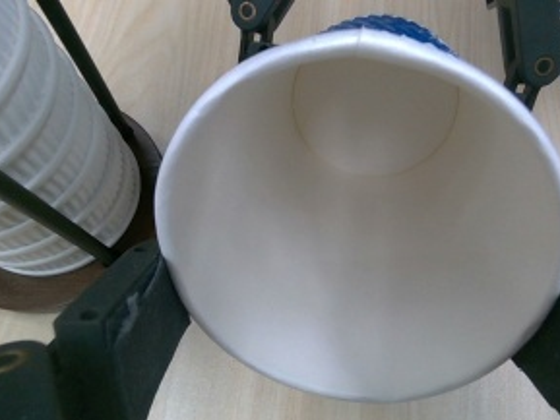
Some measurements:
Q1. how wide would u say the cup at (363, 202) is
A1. 7.4 centimetres

